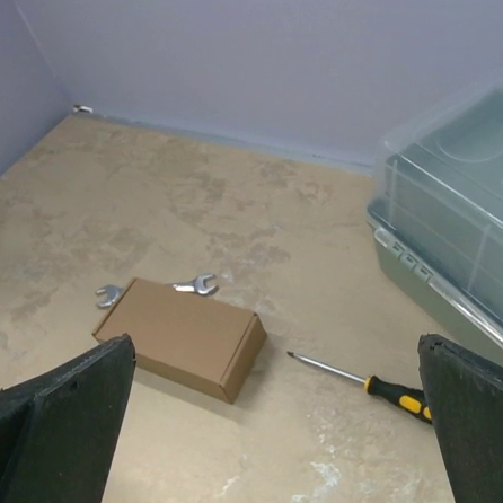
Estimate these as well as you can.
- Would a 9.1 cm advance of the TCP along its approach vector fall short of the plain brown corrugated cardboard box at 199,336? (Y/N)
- Y.
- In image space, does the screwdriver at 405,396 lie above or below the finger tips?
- In the image, the screwdriver at 405,396 is below the finger tips.
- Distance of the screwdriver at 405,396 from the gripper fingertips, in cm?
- That's about 39.9 cm.
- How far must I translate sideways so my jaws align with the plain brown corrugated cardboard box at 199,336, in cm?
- Maybe 9.3 cm to the left.
